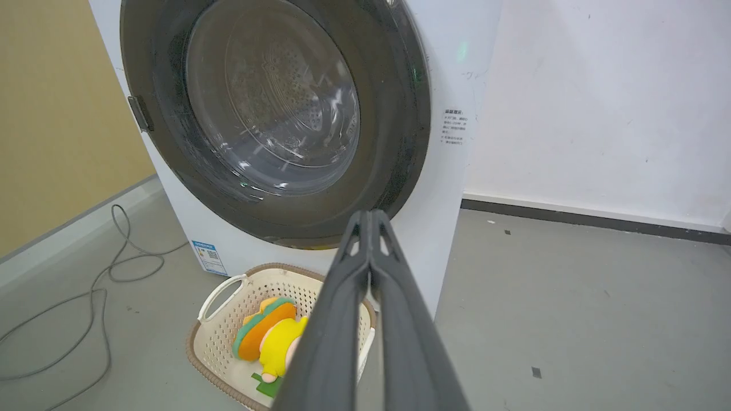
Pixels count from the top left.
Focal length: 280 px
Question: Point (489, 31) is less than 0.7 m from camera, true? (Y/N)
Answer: Y

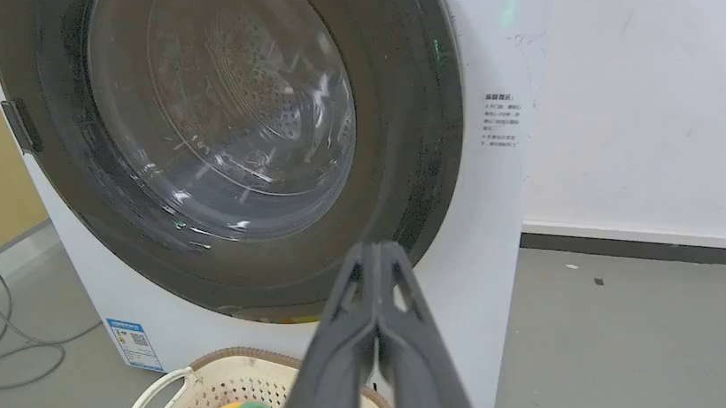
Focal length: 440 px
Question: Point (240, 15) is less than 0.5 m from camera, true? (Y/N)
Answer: Y

